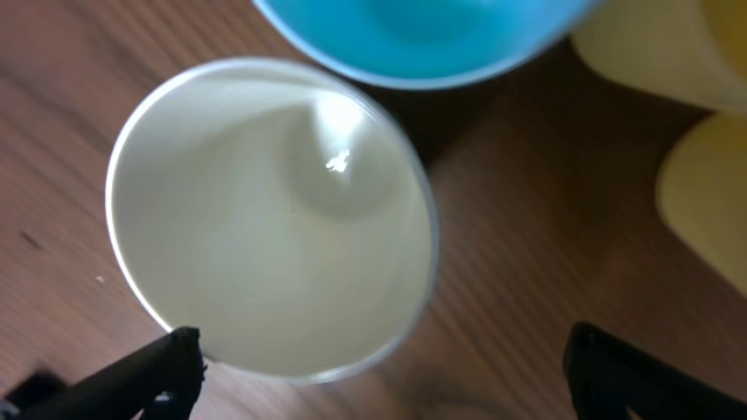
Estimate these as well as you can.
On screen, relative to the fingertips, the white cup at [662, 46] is higher.
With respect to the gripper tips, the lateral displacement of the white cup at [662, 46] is 58 mm right.
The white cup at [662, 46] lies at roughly 75 mm from the camera.
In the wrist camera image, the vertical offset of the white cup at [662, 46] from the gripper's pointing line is 69 mm up.
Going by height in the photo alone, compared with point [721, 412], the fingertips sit higher.
